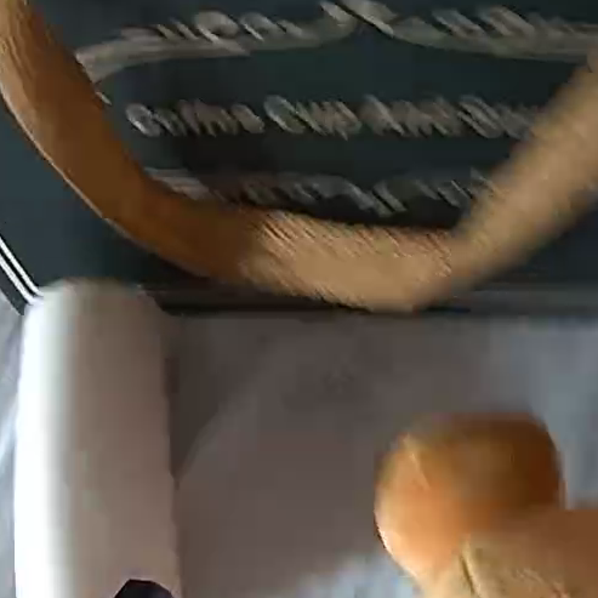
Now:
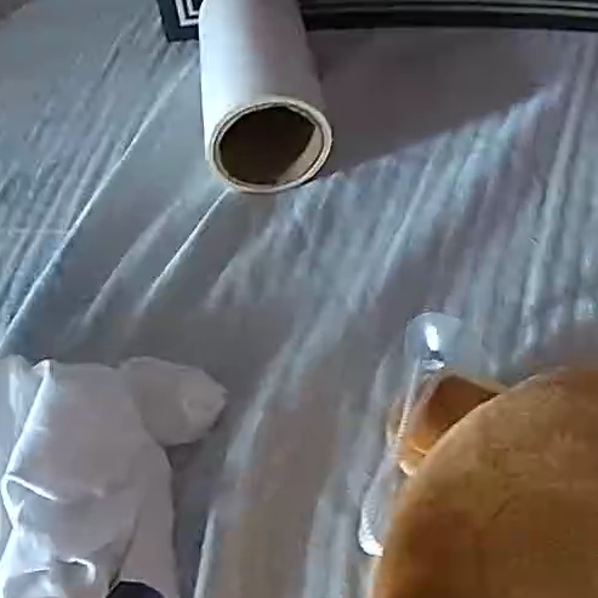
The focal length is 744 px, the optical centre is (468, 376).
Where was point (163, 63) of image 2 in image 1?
[12, 358]
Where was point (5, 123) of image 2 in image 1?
out of view
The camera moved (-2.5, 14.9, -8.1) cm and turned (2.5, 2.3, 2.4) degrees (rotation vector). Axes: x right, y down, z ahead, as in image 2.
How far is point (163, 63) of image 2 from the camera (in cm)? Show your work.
In image 1: (12, 358)
Lens distortion: too large to triangulate
Estimated depth ≈ 28.9 cm
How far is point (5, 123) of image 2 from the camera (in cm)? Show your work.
In image 1: out of view, so can't triangulate
Estimated depth ≈ 26.9 cm
